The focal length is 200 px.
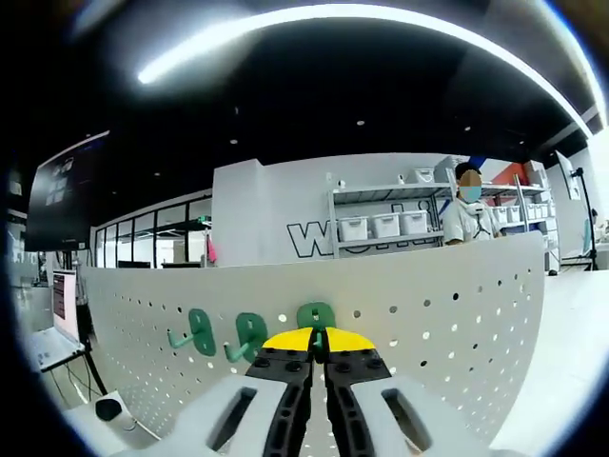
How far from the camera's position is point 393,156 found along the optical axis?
8.698 ft

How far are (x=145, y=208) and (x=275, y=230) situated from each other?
3701 millimetres

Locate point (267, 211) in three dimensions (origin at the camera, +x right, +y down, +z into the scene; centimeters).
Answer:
(-67.1, -30.2, 270.9)

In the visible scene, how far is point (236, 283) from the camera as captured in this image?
0.14 meters

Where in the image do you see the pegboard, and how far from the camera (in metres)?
(447, 314), 0.119 metres

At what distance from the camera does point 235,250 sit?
2514 millimetres

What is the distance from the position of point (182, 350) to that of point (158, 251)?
4.68 meters

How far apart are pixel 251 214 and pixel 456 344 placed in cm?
270.0

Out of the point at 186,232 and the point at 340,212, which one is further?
the point at 186,232

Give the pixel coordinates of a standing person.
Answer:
(468,214)

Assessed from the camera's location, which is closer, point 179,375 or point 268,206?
point 179,375

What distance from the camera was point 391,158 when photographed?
2.65 m

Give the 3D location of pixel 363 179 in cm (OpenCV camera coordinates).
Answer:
(64.0, -74.7, 265.2)

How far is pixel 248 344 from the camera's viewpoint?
13.2 cm

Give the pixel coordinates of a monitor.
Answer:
(58, 305)

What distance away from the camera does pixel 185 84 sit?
1.36 meters

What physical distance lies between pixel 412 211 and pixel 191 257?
146.51 inches

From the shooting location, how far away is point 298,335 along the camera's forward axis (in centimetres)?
9.5

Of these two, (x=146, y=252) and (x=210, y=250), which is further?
(x=146, y=252)

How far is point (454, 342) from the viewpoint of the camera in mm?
114
